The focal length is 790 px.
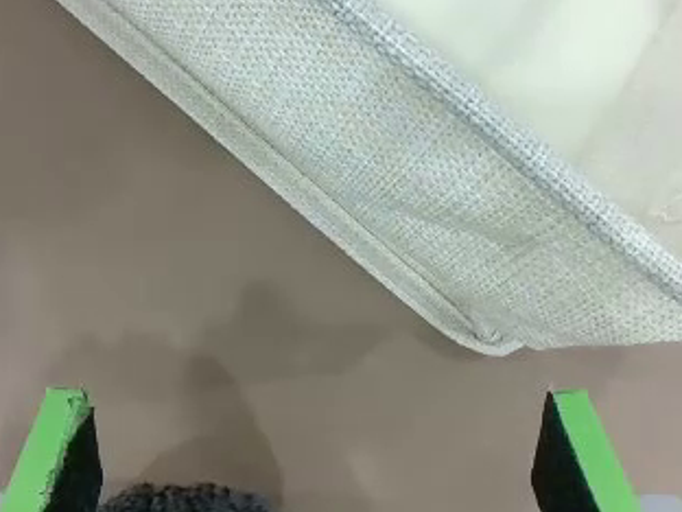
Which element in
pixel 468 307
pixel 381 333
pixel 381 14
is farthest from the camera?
pixel 381 333

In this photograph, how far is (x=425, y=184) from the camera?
0.519 ft

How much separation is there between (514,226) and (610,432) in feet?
0.479

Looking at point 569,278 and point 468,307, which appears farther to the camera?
point 468,307

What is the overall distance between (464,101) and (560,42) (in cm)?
15.4

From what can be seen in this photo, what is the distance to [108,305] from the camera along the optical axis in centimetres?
23.4

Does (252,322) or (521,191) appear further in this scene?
(252,322)

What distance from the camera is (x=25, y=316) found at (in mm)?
229

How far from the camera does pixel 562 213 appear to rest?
131mm

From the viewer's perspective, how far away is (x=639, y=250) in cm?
12.6

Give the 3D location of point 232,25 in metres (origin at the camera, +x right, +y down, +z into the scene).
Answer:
(-0.022, -0.047, 0.156)

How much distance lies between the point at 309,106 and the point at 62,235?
0.105m

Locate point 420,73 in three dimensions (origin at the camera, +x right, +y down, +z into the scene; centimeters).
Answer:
(1.3, -2.9, 12.5)

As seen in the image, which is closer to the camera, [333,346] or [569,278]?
[569,278]

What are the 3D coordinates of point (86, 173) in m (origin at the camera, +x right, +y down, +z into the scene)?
(-0.078, -0.024, 0.233)

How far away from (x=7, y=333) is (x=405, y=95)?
15.5 centimetres

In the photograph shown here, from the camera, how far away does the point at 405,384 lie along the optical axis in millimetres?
251

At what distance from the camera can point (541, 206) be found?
0.442 feet

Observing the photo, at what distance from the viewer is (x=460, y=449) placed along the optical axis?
0.254 m

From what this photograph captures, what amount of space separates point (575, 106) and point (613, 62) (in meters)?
0.024

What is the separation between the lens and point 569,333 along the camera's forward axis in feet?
0.597

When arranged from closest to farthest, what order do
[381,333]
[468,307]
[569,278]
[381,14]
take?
[381,14] < [569,278] < [468,307] < [381,333]

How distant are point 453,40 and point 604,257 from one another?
13.9 cm
